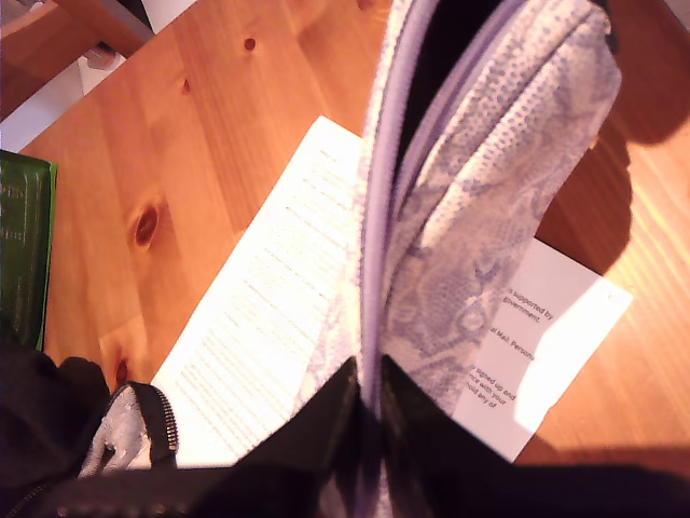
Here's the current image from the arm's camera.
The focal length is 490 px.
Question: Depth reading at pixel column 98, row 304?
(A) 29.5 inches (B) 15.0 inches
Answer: B

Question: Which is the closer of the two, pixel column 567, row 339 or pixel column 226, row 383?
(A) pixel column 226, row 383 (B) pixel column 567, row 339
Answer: B

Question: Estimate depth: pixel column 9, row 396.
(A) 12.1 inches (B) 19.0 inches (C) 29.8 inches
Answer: A

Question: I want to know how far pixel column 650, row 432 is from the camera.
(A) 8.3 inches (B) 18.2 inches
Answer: A

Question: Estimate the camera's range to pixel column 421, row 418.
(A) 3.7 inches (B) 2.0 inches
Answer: A

